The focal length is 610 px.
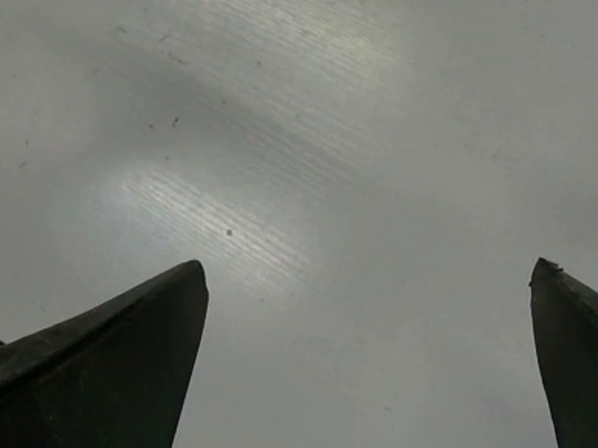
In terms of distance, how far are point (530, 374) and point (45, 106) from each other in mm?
339

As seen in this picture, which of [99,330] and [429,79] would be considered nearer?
[99,330]

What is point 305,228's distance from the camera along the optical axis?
0.36 m

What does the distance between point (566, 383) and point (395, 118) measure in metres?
0.24

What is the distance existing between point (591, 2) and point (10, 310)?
40.2cm

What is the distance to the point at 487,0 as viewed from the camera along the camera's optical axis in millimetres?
322

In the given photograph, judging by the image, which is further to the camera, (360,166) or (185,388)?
(360,166)

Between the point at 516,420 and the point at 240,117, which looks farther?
the point at 240,117

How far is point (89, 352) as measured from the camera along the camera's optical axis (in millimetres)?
100

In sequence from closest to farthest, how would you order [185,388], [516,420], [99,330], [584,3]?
[99,330] < [185,388] < [584,3] < [516,420]

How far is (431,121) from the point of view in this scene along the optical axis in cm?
33.5

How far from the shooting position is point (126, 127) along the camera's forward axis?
0.39m

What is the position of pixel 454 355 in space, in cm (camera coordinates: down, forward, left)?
(7.4, 33.8, -8.8)

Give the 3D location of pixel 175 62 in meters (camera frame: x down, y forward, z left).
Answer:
(-0.098, 0.381, 0.074)

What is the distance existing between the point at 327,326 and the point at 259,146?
11.3cm

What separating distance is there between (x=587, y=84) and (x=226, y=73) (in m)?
0.21

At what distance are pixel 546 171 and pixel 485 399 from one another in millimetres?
132

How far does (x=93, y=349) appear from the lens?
10.1 centimetres

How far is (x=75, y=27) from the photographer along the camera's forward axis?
1.312ft

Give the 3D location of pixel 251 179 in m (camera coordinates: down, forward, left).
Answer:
(-0.027, 0.369, 0.027)

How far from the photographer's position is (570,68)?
0.31 metres

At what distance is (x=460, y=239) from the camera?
33.3cm

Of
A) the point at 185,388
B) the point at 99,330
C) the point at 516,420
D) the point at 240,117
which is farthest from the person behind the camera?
the point at 240,117
